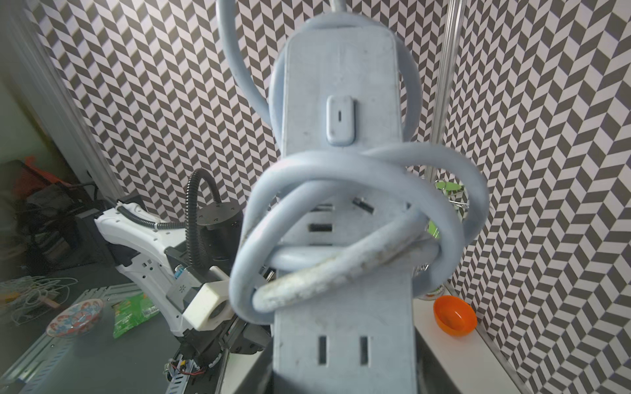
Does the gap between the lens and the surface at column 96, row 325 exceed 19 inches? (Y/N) Y
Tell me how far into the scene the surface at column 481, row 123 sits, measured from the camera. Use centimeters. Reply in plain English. The distance between the lens and the surface at column 481, row 123 is 54.1 centimeters.
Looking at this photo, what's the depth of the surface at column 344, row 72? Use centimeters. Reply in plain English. The distance from the camera to the surface at column 344, row 72 is 8.5 centimeters.
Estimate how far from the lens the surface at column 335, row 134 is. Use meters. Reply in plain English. Relative to the camera, the surface at column 335, row 134 sits at a depth of 0.080 meters.
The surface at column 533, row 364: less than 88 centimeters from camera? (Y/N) Y
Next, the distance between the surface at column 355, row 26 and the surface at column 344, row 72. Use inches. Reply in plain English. Going straight from the surface at column 355, row 26 to the surface at column 344, row 72 covers 0.8 inches.
